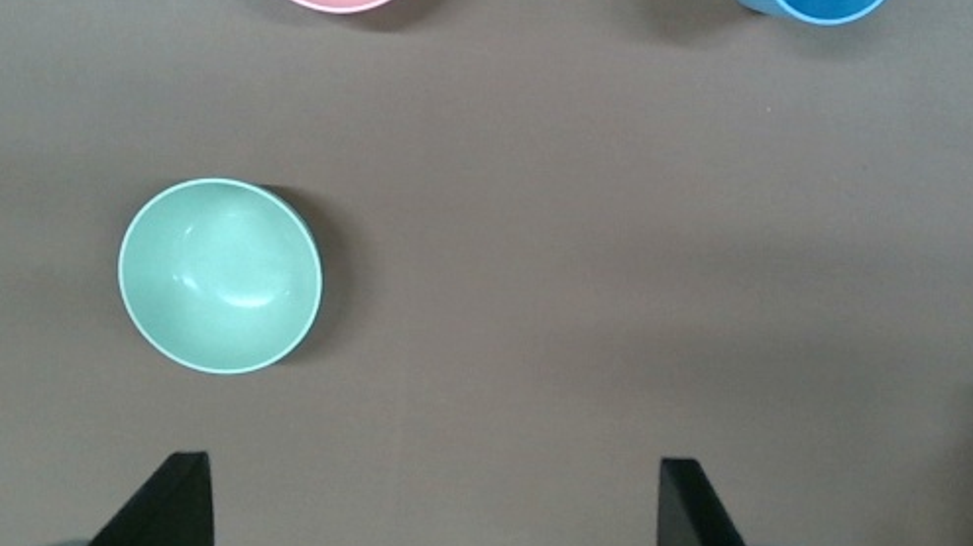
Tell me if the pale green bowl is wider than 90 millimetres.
Yes
